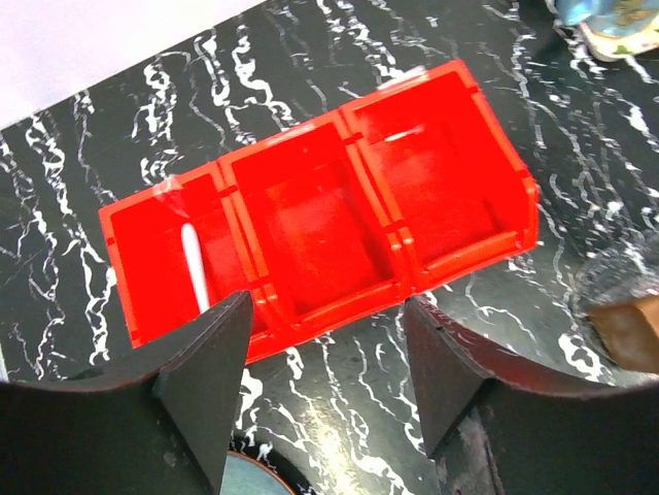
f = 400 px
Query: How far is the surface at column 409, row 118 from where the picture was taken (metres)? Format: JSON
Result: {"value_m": 0.409}
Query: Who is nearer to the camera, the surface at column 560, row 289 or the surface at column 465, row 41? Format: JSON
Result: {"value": "surface at column 560, row 289"}
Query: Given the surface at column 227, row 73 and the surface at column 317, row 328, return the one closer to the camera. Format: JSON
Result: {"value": "surface at column 317, row 328"}
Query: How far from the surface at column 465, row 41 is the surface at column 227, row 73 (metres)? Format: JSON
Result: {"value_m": 0.281}
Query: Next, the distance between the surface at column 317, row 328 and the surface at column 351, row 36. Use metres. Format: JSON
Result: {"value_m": 0.342}
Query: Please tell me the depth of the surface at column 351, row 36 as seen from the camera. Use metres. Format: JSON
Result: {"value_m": 0.472}
